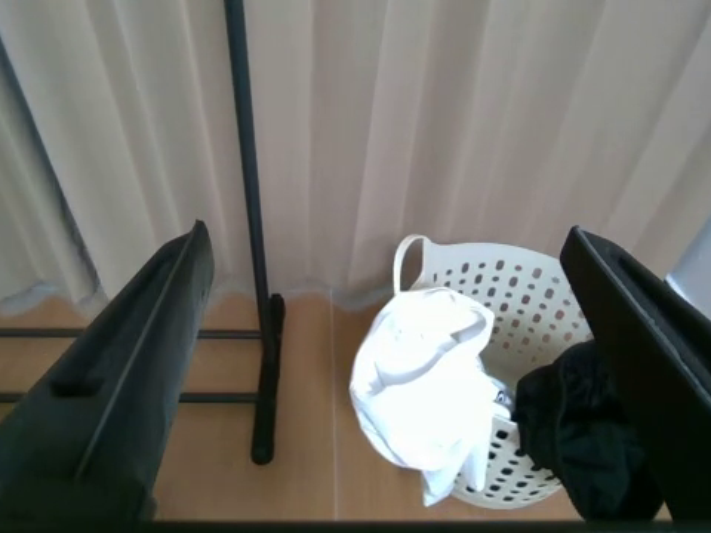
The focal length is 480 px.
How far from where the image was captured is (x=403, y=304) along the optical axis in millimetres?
704

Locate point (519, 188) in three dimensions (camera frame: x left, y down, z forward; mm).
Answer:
(-350, -166, 1026)

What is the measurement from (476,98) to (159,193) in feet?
2.056

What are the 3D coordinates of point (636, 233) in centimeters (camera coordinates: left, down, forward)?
(-66.5, -7.9, 113.3)

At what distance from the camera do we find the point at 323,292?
122.6 centimetres

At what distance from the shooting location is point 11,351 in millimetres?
1025

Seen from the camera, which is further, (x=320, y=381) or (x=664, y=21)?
(x=320, y=381)

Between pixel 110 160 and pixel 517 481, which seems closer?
pixel 517 481

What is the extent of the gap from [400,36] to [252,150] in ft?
1.065

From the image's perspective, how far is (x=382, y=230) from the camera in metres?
1.080

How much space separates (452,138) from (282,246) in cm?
43.3

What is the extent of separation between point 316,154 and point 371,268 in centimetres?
31.5

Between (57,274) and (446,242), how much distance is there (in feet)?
2.878

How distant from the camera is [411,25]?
2.554 ft

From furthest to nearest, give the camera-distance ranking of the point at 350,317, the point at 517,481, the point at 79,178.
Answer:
1. the point at 350,317
2. the point at 79,178
3. the point at 517,481

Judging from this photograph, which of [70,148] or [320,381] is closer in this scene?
[70,148]

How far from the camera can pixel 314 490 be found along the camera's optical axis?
33.85 inches

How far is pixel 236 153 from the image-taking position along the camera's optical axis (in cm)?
93.1

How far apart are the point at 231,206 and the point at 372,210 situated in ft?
0.992

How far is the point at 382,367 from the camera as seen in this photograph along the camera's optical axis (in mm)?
683

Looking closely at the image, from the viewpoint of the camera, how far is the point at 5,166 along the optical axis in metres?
0.905

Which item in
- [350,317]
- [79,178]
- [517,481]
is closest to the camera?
[517,481]

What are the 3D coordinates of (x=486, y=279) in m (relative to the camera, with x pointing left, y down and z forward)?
(-0.256, 0.025, 0.935)
